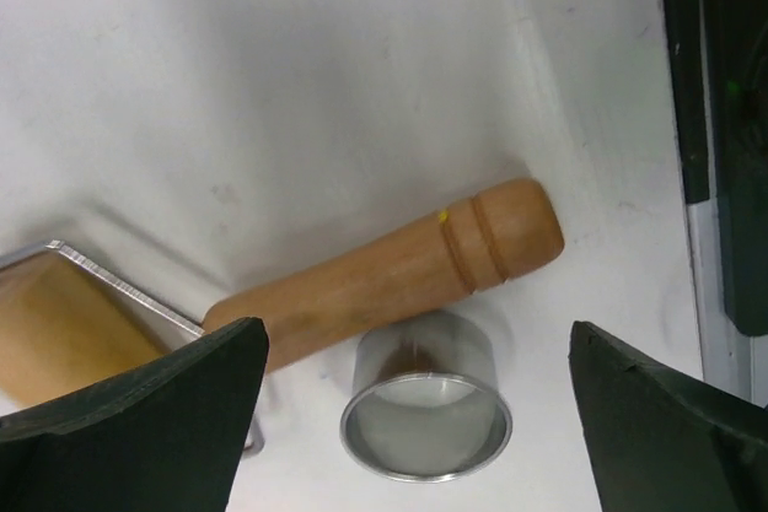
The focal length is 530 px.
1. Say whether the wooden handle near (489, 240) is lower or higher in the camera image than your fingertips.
Higher.
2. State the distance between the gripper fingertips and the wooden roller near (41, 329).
4.4 inches.
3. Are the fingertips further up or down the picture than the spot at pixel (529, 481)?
Up.
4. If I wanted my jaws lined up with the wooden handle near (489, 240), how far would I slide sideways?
0.8 inches to the right.
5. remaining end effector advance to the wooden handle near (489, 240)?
0.8 inches.
